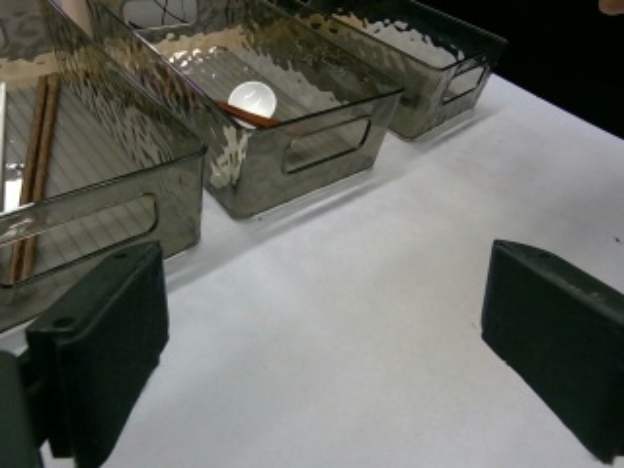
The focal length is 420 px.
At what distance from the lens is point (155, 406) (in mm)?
204

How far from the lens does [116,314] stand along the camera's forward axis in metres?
0.07

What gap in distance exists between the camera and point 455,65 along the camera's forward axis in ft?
1.28

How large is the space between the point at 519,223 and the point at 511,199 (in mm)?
32

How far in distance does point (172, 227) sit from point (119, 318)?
0.19 metres

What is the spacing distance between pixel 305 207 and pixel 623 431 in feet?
0.88

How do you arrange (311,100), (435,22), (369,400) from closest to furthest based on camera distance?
(369,400) → (311,100) → (435,22)

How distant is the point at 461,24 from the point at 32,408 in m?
0.54

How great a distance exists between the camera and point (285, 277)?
10.91 inches

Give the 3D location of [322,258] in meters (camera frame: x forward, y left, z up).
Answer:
(0.296, -0.007, -0.017)

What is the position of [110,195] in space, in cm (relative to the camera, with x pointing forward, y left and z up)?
(20.1, 9.8, 1.8)

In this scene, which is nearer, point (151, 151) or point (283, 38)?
point (151, 151)

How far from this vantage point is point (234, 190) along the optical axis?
283 millimetres

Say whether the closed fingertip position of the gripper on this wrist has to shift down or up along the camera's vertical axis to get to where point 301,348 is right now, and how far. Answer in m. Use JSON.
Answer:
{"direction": "down", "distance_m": 0.058}

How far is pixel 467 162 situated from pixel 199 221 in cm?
27.9

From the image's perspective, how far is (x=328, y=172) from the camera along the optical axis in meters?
0.34

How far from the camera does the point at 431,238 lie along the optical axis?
0.33 metres

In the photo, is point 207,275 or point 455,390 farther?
point 207,275

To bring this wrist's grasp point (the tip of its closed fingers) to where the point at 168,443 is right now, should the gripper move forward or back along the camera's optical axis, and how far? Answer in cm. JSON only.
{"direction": "forward", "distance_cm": 8.0}

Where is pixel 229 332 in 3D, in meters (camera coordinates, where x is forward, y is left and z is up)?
(0.241, 0.048, -0.057)

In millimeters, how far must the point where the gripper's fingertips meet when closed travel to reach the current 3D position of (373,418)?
144

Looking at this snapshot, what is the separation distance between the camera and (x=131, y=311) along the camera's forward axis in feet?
0.25

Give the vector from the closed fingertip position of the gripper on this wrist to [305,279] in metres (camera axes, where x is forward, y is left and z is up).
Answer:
(0.165, 0.009, -0.022)

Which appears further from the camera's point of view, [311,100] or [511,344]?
[311,100]

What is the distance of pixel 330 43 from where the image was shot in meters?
0.38

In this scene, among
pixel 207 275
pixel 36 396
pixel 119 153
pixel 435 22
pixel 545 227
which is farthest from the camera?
pixel 435 22
